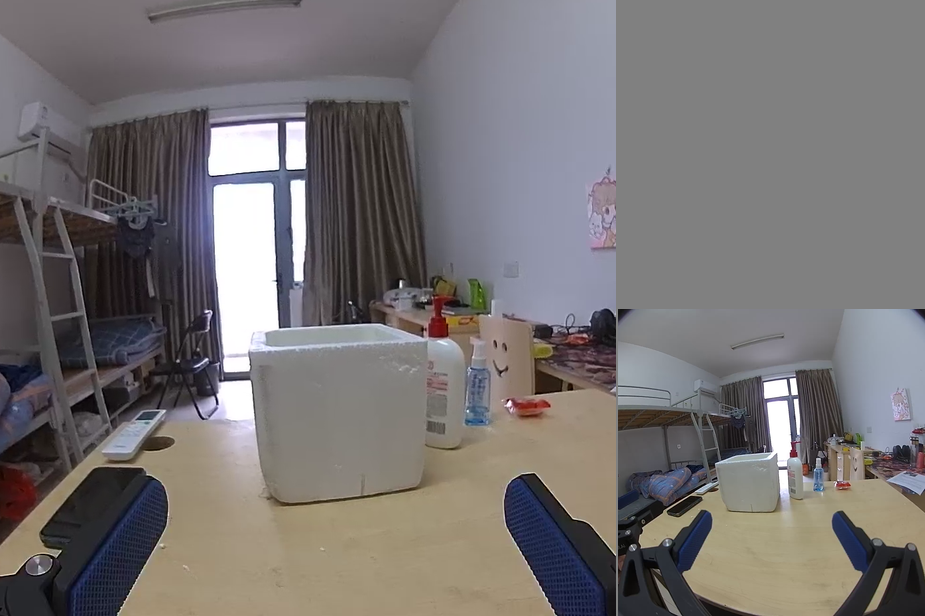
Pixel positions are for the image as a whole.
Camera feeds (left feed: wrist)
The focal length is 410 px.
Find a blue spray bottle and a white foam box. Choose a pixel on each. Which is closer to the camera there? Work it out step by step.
Blue spray bottle: at (478, 385), depth ≈ 59.1 cm
White foam box: at (340, 411), depth ≈ 38.6 cm
Depths: 38.6 < 59.1
Answer: white foam box
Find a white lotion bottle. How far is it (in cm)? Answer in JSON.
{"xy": [443, 388], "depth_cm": 50.3}
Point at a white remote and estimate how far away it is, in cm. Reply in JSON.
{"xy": [135, 434], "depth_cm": 53.8}
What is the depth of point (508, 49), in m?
1.692
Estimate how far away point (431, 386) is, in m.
0.512
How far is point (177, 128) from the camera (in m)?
3.318
